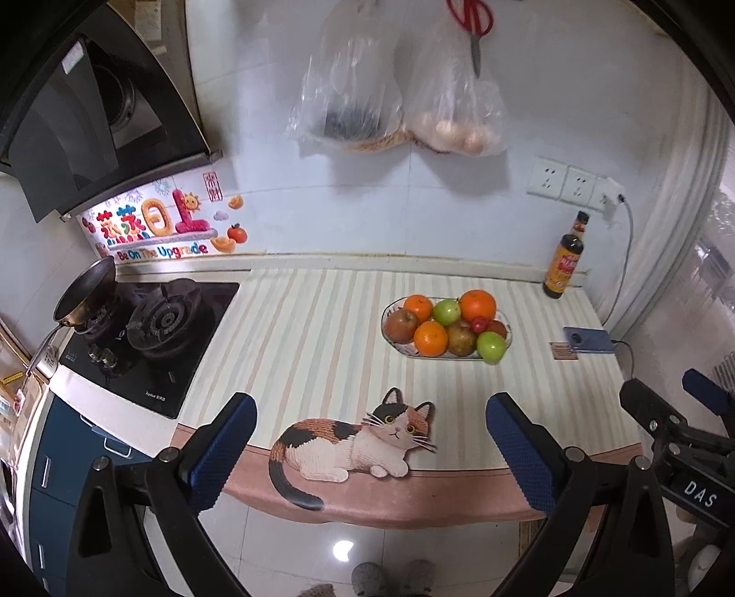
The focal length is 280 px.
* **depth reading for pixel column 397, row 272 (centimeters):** 72
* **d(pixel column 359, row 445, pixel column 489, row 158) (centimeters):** 60
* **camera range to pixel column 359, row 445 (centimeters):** 43
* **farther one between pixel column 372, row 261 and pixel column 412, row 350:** pixel column 372, row 261
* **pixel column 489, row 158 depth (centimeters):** 48
